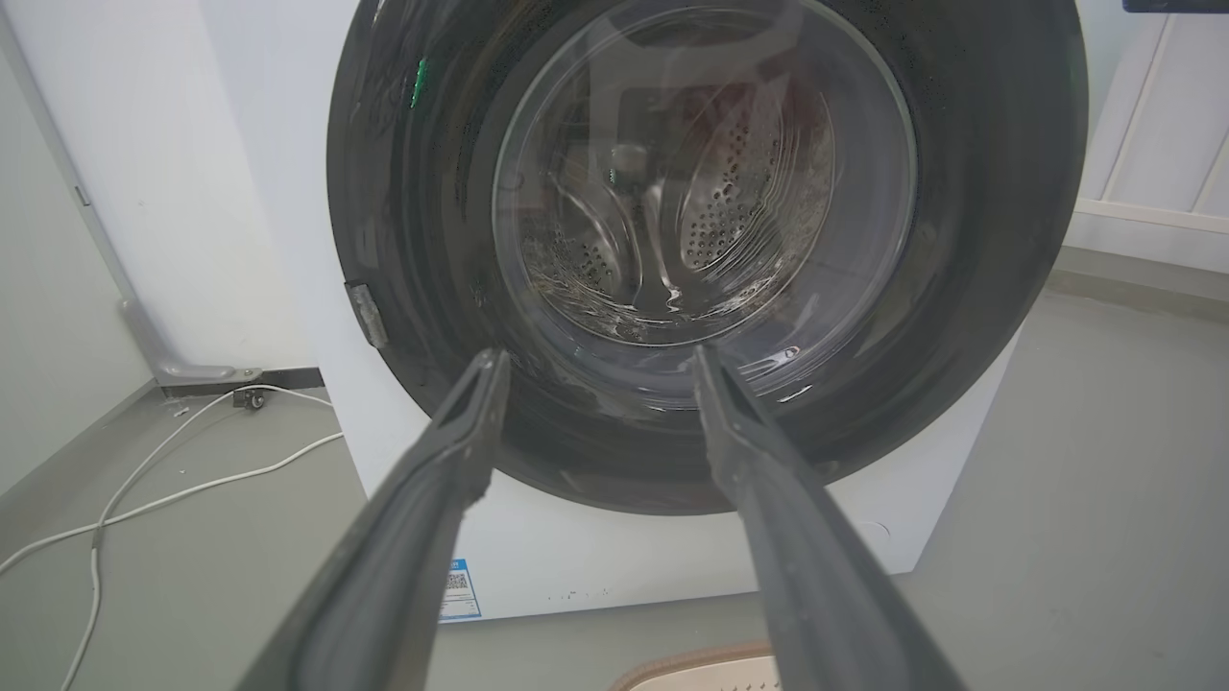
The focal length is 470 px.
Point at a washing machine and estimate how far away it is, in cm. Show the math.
Location: (587, 183)
Edge pixels: (301, 310), (1026, 310)
Apparent span = 1026 − 301 = 725 px
Real span ≈ 53.4 cm
Distance = focal length × real span ÷ apparent span = 470 × 53.4 ÷ 725 = 34.6 cm
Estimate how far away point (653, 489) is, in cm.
41.1
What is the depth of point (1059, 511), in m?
0.676
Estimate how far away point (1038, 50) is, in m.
0.258
